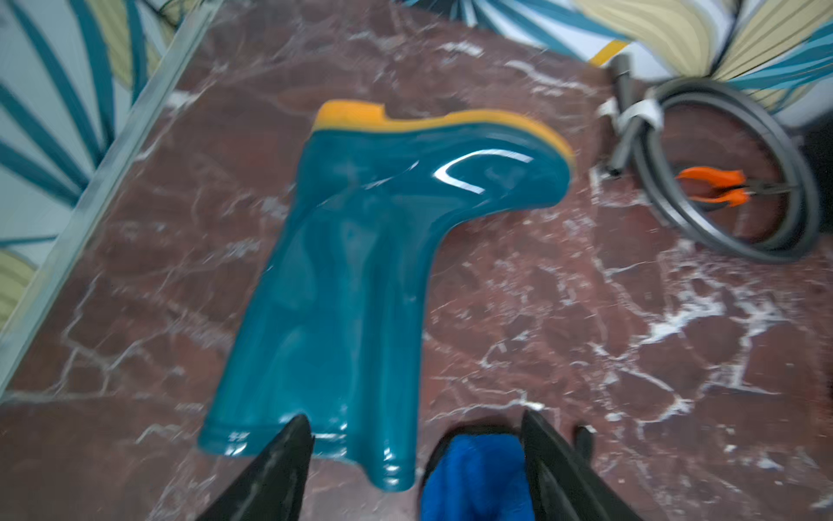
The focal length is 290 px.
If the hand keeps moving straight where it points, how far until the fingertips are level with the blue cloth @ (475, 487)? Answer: ~65 mm
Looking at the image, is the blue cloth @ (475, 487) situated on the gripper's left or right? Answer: right
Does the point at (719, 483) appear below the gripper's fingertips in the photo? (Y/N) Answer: Y
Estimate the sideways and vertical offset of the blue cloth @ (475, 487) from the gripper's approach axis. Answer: right 47 mm and down 163 mm
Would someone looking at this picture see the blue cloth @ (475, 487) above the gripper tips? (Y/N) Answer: N
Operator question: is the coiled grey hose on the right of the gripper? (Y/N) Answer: Y
